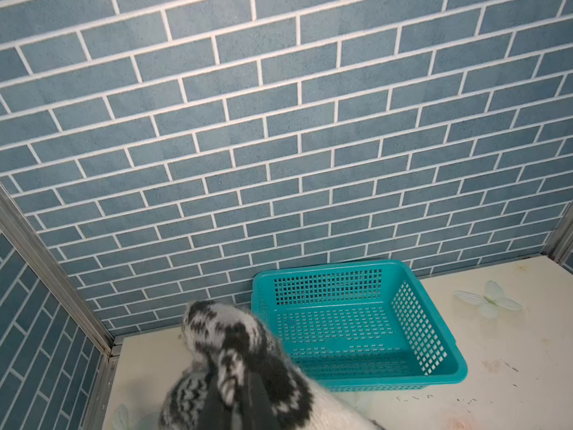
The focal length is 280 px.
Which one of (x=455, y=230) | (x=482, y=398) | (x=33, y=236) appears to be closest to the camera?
(x=33, y=236)

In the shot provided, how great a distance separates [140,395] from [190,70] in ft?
2.066

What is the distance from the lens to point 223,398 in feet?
0.238

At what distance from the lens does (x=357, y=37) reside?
1.458ft

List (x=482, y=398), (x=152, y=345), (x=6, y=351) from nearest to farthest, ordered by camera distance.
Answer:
(x=6, y=351) → (x=482, y=398) → (x=152, y=345)

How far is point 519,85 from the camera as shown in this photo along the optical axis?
565 millimetres

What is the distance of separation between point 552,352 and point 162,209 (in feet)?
2.683

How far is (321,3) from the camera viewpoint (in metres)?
0.406

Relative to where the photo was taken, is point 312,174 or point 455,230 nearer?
point 312,174

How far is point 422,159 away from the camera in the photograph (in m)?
0.602

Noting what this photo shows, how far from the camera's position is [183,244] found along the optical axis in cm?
57.7

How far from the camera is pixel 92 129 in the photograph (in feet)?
1.334

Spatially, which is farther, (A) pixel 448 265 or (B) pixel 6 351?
(A) pixel 448 265

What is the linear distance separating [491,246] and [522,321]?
0.176 m

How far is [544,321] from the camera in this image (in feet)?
2.303

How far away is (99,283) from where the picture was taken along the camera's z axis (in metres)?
0.577

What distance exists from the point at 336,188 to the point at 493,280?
49.5cm

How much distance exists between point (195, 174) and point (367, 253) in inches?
17.76

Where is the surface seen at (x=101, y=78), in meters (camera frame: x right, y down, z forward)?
(-0.280, -0.193, 0.374)

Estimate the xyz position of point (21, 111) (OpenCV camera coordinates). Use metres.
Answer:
(-0.414, -0.153, 0.365)

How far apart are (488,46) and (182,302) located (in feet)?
2.485

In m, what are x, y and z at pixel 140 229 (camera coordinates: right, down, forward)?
(-0.307, 0.029, 0.530)

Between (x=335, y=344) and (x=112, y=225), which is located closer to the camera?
(x=112, y=225)
